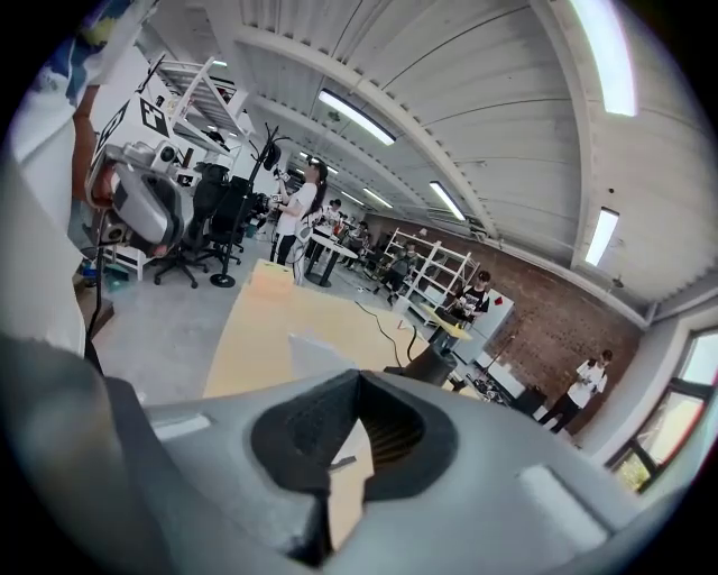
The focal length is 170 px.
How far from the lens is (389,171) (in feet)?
11.674

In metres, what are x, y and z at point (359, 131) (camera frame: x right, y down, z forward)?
(-0.002, -2.813, 2.491)

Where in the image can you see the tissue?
(318, 357)

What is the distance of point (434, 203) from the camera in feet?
13.239

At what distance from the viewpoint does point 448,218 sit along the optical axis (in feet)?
13.179

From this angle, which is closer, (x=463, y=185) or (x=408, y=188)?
(x=463, y=185)

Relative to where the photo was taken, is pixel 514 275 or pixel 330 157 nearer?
pixel 514 275

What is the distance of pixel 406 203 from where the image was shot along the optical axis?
4579 millimetres

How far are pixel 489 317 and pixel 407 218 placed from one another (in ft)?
12.438

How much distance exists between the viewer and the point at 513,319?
272.5 centimetres

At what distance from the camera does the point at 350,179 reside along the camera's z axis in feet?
14.754

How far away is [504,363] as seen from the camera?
2.611 m

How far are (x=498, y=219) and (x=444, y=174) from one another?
1.559 metres

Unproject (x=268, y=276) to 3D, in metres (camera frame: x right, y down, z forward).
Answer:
(-0.362, -0.032, 0.626)

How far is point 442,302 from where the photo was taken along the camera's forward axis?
3748mm

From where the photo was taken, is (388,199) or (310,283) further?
(388,199)

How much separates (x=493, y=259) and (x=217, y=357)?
469.0 cm

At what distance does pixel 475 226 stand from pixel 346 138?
11.529 ft
